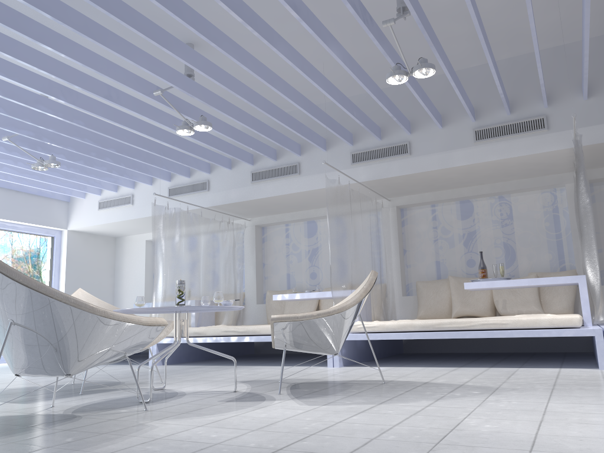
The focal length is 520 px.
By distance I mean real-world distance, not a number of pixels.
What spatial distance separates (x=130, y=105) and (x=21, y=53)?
1.11 meters

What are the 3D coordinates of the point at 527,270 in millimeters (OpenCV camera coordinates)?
(2682, 522, 6219)

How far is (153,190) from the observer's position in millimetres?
7590

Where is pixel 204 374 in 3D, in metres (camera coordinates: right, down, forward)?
(-0.85, 1.29, 4.56)

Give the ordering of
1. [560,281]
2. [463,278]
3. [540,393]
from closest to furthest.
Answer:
[540,393] → [560,281] → [463,278]

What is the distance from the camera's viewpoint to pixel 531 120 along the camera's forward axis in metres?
5.28

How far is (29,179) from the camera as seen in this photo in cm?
743

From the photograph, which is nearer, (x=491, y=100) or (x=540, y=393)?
(x=540, y=393)

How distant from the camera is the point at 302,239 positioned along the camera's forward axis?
7.69 m

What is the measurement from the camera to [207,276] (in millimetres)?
6915

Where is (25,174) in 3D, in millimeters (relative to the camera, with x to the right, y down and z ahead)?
(-3701, -698, 6991)

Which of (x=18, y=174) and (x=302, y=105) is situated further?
(x=18, y=174)

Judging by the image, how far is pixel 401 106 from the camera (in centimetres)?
598

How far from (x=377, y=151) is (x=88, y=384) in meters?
3.92

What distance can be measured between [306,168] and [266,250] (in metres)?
1.95

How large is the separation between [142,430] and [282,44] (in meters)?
2.99

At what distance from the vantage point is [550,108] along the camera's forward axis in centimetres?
523

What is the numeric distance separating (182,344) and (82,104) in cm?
293

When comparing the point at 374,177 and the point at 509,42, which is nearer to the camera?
the point at 509,42

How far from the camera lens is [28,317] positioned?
237 centimetres

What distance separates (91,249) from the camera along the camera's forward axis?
8702 millimetres

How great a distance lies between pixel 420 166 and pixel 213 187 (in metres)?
2.83

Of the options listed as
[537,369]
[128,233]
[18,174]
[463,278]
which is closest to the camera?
[537,369]
